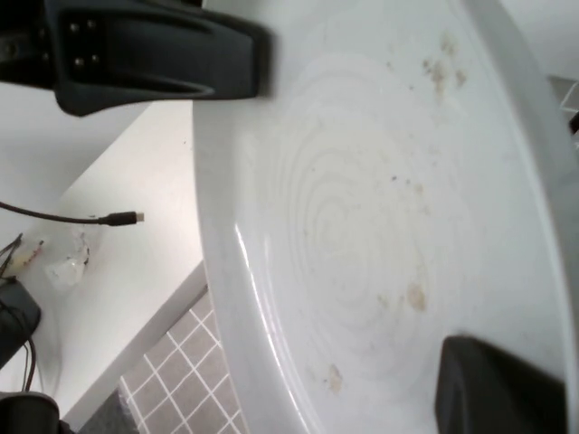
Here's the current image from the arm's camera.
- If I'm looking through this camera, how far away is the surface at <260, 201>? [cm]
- 25 centimetres
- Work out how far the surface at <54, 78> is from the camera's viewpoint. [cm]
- 20 centimetres
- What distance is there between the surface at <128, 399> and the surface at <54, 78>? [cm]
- 50 centimetres
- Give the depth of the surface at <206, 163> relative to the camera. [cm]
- 25 centimetres
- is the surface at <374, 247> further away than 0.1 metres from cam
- yep
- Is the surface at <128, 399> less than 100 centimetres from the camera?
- yep
